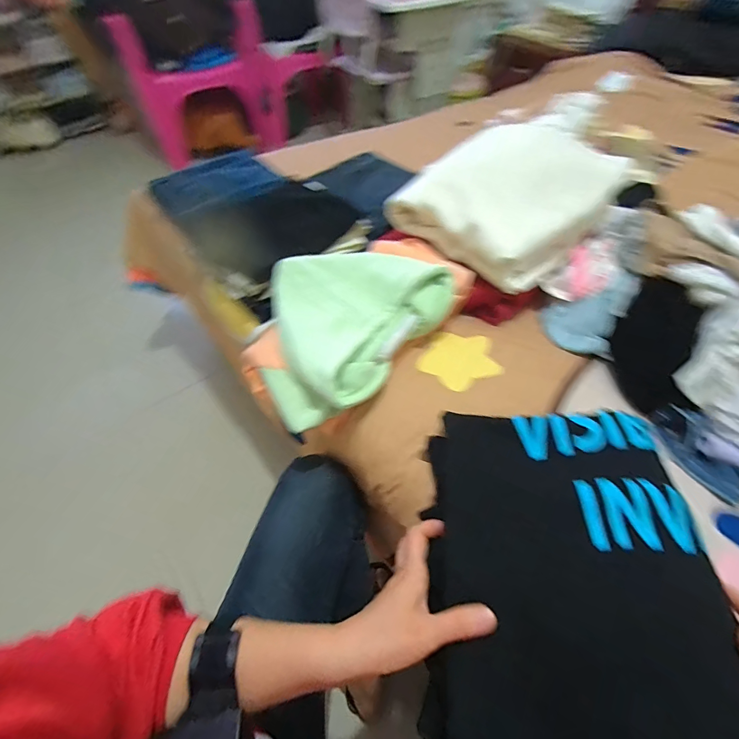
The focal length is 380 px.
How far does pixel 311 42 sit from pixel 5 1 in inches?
44.98

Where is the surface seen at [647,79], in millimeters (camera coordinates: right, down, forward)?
(905, -947, 1237)

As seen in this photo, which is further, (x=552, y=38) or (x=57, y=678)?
(x=552, y=38)

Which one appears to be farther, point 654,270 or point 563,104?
point 563,104

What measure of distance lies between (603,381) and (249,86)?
1.936 meters

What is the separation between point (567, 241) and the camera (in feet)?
2.073

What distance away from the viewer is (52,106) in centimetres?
175.2

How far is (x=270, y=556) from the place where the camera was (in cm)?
50.2

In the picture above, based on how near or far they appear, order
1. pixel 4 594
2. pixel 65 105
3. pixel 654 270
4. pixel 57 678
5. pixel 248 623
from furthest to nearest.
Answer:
pixel 65 105, pixel 4 594, pixel 654 270, pixel 248 623, pixel 57 678

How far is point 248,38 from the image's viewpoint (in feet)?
4.980

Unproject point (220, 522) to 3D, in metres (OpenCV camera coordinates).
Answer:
(-0.473, 0.485, 1.200)

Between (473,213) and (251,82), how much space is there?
167.5 cm

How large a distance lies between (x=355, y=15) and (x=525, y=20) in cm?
77.3

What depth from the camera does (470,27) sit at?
1648mm

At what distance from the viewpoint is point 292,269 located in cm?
53.6

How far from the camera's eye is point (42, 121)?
181.2 centimetres

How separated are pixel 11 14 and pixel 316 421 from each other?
7.203 feet

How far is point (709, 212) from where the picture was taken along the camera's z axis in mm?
490

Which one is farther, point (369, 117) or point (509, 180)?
point (369, 117)

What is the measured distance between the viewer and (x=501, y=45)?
5.551 ft

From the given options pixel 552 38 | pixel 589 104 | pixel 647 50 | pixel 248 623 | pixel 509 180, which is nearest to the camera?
pixel 248 623

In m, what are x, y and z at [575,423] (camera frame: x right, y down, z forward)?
(0.217, 0.057, 0.399)

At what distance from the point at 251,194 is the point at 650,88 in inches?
53.68
